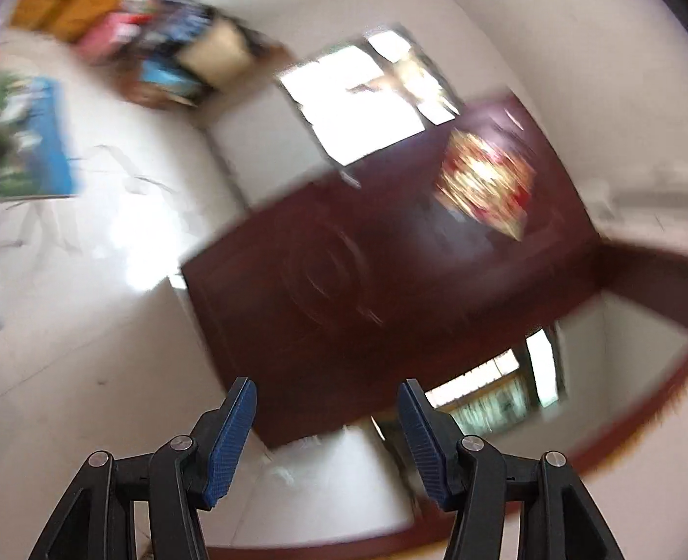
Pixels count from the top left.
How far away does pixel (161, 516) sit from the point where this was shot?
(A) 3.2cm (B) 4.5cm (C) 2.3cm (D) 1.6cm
B

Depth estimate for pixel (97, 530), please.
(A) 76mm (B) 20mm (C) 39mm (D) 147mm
C

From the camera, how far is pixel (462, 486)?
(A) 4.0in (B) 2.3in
B

